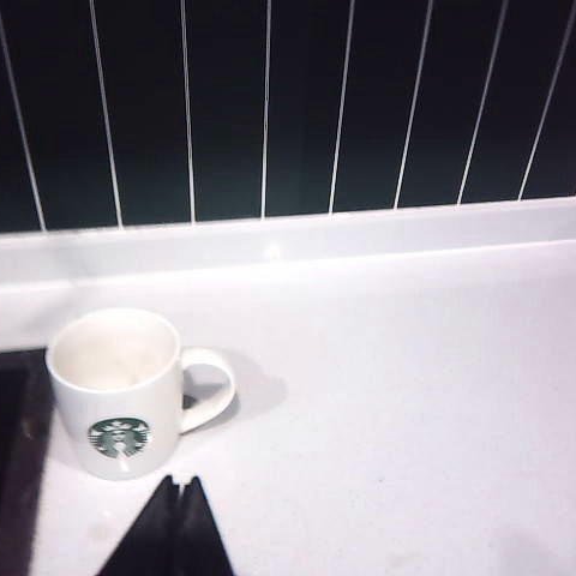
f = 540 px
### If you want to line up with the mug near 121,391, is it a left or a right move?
Left

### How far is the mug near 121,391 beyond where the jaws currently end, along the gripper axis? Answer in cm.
Roughly 18.5 cm

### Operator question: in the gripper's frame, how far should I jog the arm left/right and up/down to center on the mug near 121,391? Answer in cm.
Left by 6.6 cm, then down by 14.6 cm

